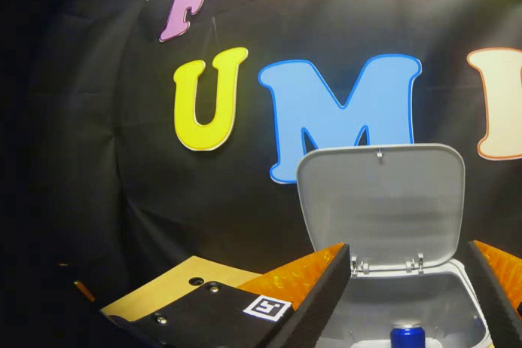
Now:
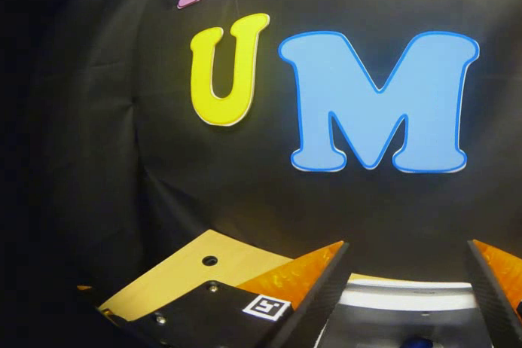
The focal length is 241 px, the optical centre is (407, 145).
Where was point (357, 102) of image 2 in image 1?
[325, 117]
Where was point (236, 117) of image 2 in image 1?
[218, 142]
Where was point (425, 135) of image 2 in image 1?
[385, 142]
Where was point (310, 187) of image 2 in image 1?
[288, 199]
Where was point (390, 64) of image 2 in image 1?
[350, 84]
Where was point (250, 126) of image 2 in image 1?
[231, 148]
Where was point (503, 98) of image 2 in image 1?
[447, 103]
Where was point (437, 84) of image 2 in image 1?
[390, 97]
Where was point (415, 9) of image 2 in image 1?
[368, 38]
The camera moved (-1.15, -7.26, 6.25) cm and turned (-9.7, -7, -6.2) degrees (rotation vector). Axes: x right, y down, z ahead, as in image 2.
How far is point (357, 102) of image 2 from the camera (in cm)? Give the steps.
In image 1: (325, 117)
Lens distortion: too large to triangulate
Depth ≈ 40.6 cm
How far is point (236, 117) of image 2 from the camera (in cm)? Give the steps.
In image 1: (218, 142)
Lens distortion: too large to triangulate
Depth ≈ 43.6 cm
